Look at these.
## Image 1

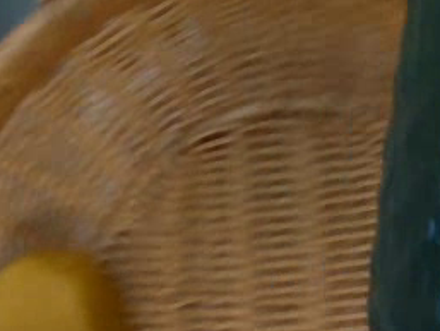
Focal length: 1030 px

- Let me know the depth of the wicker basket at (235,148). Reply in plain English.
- The camera is separated from the wicker basket at (235,148) by 0.422 metres.
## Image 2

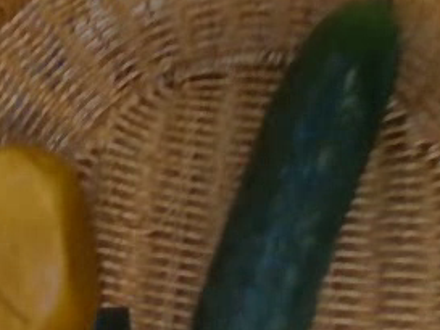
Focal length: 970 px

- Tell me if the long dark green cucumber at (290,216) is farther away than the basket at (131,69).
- No.
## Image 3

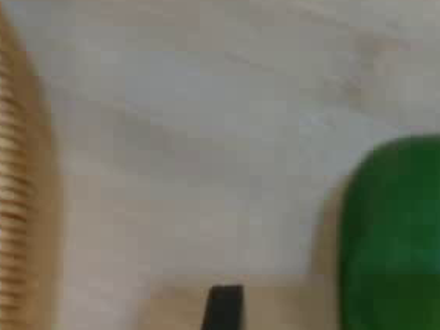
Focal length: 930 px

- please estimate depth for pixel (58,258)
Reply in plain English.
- In camera coordinates, pixel (58,258) has a depth of 0.278 metres.
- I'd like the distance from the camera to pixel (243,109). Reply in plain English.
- The range from the camera to pixel (243,109) is 0.275 metres.
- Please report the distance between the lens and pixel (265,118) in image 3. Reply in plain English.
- The z-distance from the camera to pixel (265,118) in image 3 is 0.273 metres.
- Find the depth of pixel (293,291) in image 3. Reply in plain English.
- Pixel (293,291) in image 3 lies at roughly 0.262 metres from the camera.
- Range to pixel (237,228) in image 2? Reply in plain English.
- The distance from the camera to pixel (237,228) in image 2 is 0.343 metres.
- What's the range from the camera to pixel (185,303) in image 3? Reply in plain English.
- Along the camera's viewing axis, pixel (185,303) in image 3 is 0.268 metres out.
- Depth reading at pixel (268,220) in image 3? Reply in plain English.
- Pixel (268,220) in image 3 is at a depth of 0.267 metres.
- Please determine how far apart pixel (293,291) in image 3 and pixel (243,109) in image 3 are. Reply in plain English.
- The straight-line distance between pixel (293,291) in image 3 and pixel (243,109) in image 3 is 0.055 metres.
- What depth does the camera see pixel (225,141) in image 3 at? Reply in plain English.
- In camera coordinates, pixel (225,141) in image 3 has a depth of 0.274 metres.
